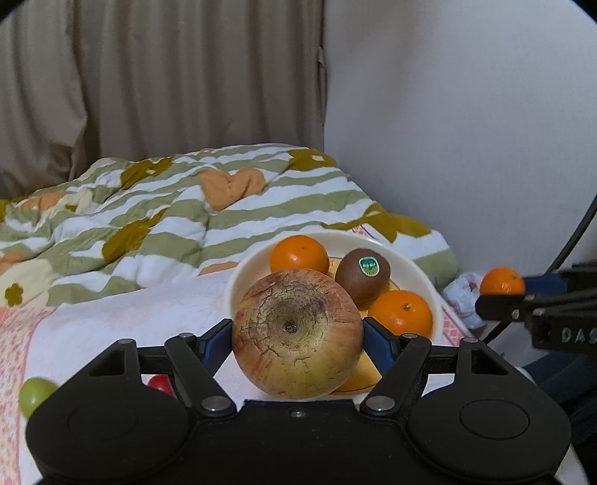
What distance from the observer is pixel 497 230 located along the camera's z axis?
58.3 cm

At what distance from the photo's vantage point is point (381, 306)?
22.4 cm

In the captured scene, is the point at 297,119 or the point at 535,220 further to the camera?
the point at 297,119

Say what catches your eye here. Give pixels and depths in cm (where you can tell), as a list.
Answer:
- green fruit [35,395]
- cream bowl [413,277]: 27.9 cm
- white cloth [111,316]: 24.9 cm
- small red fruit [159,382]
- large reddish-yellow apple [296,334]: 12.4 cm

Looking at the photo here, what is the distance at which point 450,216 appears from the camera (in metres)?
0.729

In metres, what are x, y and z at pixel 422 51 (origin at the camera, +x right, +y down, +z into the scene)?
(0.367, -0.622, 0.595)

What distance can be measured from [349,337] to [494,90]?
0.713 m

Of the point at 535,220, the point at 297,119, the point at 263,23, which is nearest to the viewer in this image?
the point at 535,220

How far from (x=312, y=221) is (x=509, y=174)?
516 millimetres

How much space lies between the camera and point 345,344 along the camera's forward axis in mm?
124

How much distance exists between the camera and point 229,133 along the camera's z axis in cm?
124.8

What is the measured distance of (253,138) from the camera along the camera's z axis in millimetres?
1315

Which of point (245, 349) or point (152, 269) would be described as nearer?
point (245, 349)

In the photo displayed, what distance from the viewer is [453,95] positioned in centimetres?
57.6

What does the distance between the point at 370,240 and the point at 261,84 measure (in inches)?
47.43

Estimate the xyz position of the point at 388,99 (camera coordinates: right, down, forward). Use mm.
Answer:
(306, -554, 810)

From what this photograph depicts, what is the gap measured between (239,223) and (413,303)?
0.581 meters

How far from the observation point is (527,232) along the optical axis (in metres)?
0.496
